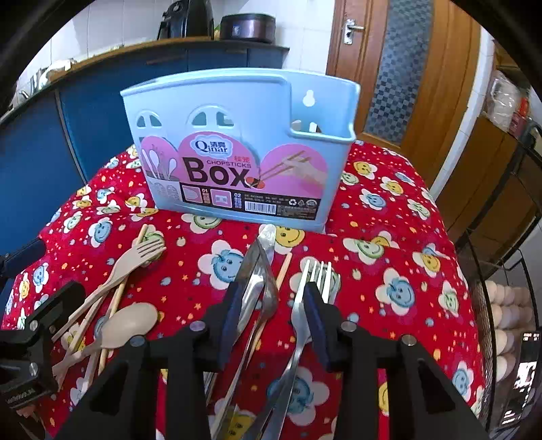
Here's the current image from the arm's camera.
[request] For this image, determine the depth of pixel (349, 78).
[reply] Around 0.882 metres
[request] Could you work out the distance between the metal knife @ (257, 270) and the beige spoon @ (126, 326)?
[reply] Around 0.109 metres
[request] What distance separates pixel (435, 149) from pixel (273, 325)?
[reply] Around 1.374 metres
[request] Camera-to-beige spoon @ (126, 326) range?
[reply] Around 0.108 metres
